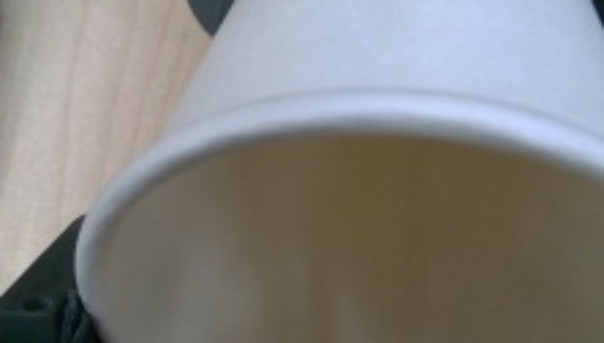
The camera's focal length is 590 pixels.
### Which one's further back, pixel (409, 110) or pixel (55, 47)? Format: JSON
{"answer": "pixel (55, 47)"}

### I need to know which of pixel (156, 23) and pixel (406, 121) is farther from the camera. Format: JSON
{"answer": "pixel (156, 23)"}

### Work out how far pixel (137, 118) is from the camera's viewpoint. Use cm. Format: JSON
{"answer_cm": 18.9}

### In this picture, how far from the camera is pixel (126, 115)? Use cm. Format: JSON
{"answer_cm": 18.9}

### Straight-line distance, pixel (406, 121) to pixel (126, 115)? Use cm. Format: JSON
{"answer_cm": 15.8}

